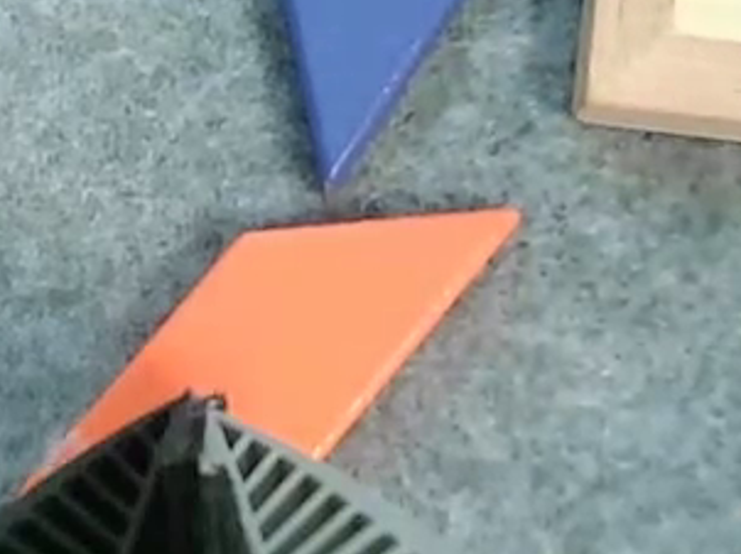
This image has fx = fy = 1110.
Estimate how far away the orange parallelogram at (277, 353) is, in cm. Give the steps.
Physical size ≈ 2.5 cm
Opposite edges: (197, 284), (355, 420)
Size in pixels = √((355 - 197)² + (420 - 284)²) = 208 px
Depth = focal length × physical size / size in pixels = 1110 × 2.5 / 208 = 13.3 cm
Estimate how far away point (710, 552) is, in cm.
13.1
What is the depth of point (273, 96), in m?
0.146
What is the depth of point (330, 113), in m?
0.137
